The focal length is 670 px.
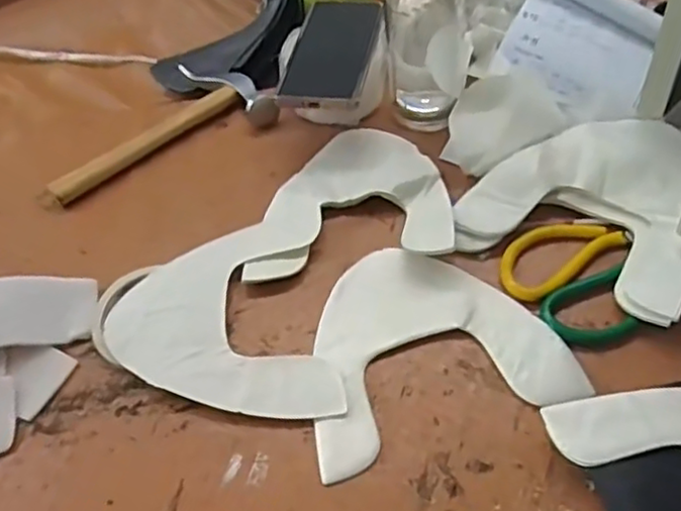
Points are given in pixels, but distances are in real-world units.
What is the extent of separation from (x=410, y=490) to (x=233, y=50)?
1.729ft

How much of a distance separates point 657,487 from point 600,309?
0.455ft

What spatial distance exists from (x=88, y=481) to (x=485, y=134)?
398 millimetres

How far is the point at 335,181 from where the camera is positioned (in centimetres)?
58.1

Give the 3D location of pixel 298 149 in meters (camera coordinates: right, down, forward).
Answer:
(-0.039, -0.099, 0.635)

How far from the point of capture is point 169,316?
0.51 meters

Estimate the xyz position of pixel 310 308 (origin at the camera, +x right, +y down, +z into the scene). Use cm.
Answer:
(-2.3, 4.0, 51.3)

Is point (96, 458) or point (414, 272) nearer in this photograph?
point (96, 458)

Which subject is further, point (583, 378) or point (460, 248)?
point (460, 248)

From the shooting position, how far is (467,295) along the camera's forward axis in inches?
19.67

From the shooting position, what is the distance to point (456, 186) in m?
0.57

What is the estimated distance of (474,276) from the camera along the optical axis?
1.668 feet

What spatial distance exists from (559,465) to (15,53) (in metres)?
0.79

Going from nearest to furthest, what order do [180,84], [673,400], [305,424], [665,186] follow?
[673,400], [305,424], [665,186], [180,84]

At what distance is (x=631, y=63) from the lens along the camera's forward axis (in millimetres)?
615

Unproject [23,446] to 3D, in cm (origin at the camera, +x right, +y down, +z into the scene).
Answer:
(-21.6, 13.1, 46.4)

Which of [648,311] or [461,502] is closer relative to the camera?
[461,502]

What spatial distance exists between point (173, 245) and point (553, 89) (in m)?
0.36

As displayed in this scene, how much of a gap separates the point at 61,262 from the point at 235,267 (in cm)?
16.5

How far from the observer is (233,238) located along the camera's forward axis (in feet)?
1.83

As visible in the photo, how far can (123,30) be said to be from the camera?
32.69 inches

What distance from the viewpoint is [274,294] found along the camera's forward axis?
0.52 meters

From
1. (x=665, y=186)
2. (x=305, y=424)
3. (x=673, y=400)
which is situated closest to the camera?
(x=673, y=400)
